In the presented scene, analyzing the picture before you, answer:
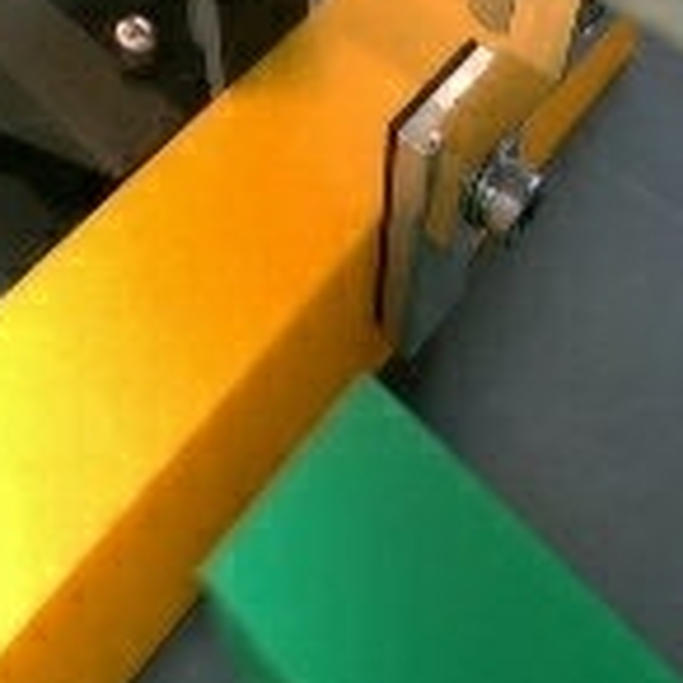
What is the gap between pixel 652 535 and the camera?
13.8 centimetres

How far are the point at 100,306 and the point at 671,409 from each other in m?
0.111

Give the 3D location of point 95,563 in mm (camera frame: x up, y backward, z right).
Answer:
(-23, -98, -34)

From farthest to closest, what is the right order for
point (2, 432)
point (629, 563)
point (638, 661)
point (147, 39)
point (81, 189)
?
1. point (147, 39)
2. point (81, 189)
3. point (629, 563)
4. point (2, 432)
5. point (638, 661)

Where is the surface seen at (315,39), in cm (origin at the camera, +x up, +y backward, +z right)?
(4.3, -14.1, -0.5)

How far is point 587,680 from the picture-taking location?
8.0 centimetres

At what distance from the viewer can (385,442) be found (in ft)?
0.308

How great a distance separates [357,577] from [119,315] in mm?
51

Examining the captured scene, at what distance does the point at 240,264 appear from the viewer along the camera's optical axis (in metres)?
0.117

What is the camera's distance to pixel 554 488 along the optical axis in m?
0.142

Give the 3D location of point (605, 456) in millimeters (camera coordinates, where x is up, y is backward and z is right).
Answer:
(-17, -145, 51)

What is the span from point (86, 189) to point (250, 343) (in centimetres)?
7.2

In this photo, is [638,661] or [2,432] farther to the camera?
[2,432]

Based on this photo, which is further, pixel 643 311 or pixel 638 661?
pixel 643 311

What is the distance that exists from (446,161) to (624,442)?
67 millimetres

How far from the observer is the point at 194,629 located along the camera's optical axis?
12.9 cm

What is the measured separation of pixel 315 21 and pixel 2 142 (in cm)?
6.4

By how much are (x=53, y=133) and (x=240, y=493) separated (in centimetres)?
8.3

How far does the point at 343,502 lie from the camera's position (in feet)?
0.295

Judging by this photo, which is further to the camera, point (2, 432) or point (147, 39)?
point (147, 39)

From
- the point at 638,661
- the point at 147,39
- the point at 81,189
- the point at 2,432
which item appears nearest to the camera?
the point at 638,661

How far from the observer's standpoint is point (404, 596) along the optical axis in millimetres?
85

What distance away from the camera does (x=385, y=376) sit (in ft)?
0.503
